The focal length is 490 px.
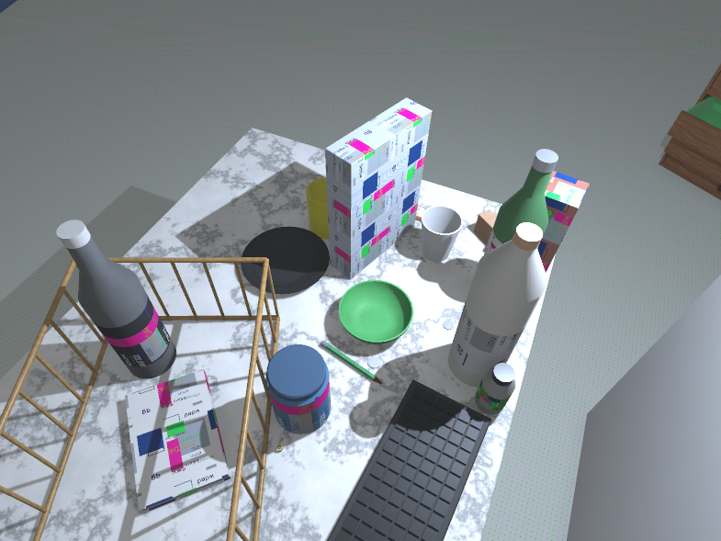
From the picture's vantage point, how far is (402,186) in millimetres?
852

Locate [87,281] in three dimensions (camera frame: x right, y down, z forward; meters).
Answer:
(-0.336, 0.013, 0.606)

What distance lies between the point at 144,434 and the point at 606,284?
1.651m

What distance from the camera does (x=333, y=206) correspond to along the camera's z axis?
31.17 inches

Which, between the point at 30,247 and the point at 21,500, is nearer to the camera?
the point at 21,500

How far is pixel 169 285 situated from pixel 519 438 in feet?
3.566

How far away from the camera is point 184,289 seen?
77.2cm

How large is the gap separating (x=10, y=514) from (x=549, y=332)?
1510 millimetres

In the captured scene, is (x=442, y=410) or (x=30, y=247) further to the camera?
(x=30, y=247)

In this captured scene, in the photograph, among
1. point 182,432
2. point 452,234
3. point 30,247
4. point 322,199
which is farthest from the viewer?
point 30,247

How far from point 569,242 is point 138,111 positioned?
82.45 inches

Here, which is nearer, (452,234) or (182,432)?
(182,432)

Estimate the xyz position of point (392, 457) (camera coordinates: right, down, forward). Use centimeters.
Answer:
(4.5, 26.3, 69.0)

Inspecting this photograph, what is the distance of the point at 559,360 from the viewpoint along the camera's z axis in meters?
1.603

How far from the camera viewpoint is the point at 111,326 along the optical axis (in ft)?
2.143

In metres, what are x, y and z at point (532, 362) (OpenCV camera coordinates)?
(0.560, 0.299, 1.597)

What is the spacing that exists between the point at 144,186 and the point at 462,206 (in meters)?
1.557

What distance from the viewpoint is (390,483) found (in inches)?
26.22

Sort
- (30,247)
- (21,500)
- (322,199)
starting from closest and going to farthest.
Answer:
1. (21,500)
2. (322,199)
3. (30,247)

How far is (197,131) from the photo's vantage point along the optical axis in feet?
7.637

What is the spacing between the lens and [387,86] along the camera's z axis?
102.64 inches

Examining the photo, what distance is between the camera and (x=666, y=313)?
1.728m

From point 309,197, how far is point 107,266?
1.373 feet
